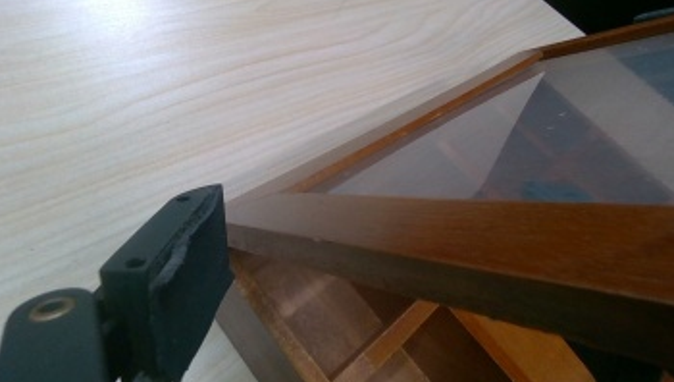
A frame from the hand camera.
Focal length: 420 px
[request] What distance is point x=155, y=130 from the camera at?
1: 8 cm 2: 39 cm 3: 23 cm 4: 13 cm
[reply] 3
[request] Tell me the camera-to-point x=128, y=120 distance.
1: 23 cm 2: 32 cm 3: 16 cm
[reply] 1
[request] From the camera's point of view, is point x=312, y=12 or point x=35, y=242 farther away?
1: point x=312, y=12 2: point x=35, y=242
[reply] 1
